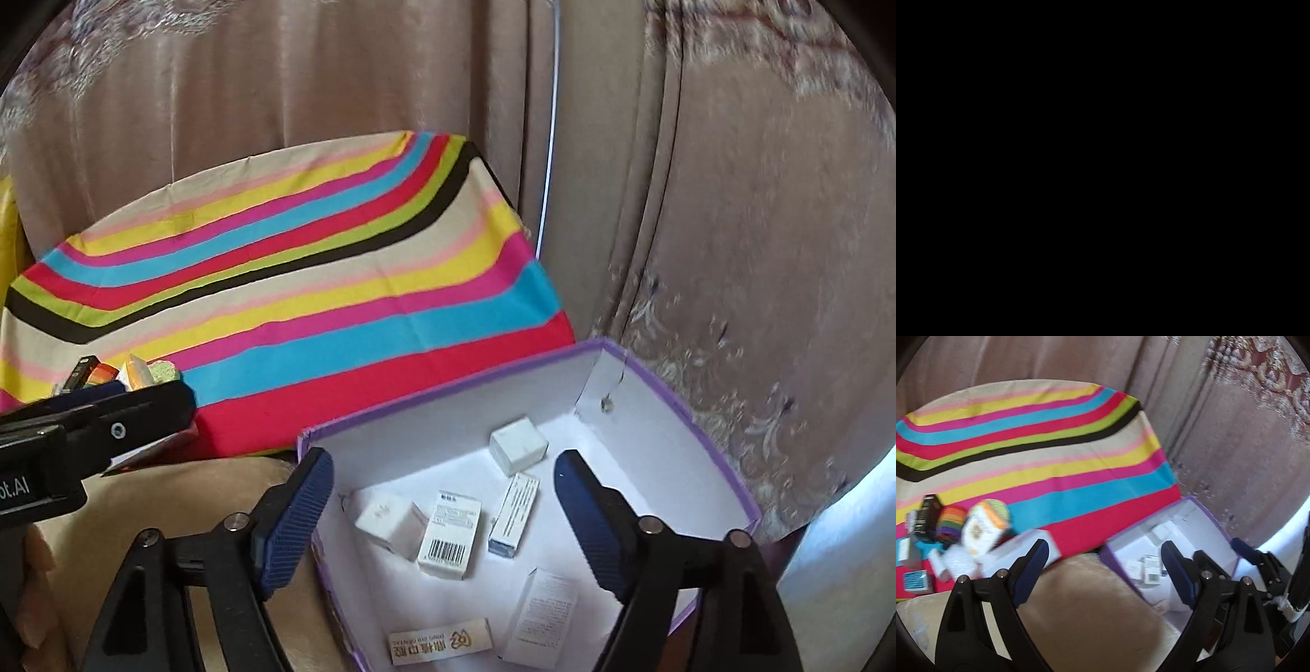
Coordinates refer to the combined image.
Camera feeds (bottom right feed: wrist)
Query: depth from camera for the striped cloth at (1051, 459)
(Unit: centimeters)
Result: Approximately 36.2 centimeters.
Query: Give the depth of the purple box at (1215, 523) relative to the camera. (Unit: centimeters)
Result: Approximately 36.0 centimeters.
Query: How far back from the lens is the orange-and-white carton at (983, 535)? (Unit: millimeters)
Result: Approximately 159 millimeters.
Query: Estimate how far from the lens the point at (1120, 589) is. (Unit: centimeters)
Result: Approximately 17.7 centimeters.
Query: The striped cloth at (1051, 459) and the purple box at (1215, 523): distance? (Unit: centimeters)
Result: Approximately 46.3 centimeters.
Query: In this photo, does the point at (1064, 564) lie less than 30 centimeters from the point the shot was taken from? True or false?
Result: True.
